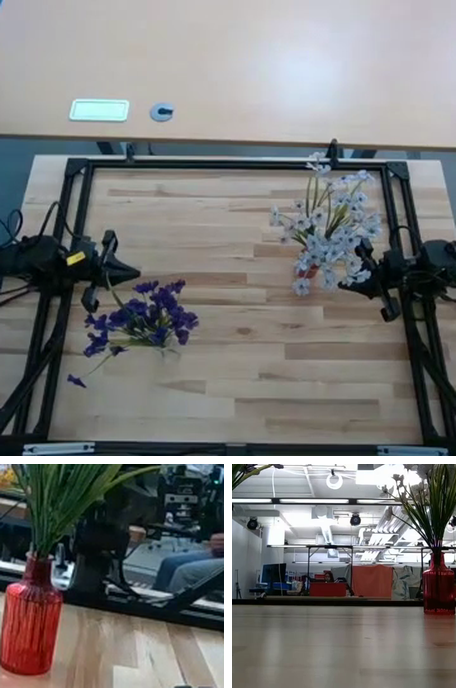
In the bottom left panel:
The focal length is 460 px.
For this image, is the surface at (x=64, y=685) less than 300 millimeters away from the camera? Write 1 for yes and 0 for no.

0

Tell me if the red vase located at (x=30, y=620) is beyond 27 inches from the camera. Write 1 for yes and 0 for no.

0

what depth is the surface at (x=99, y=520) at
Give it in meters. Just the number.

0.715

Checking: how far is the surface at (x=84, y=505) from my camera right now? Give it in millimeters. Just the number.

465

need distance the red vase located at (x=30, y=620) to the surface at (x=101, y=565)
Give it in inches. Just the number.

11.1

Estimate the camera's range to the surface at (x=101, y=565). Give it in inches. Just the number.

29.7

